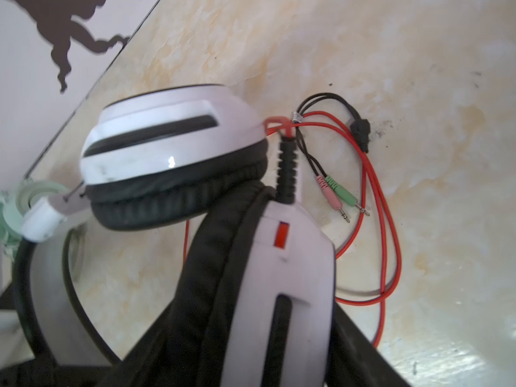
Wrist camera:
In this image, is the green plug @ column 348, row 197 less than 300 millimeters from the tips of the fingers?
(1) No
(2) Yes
2
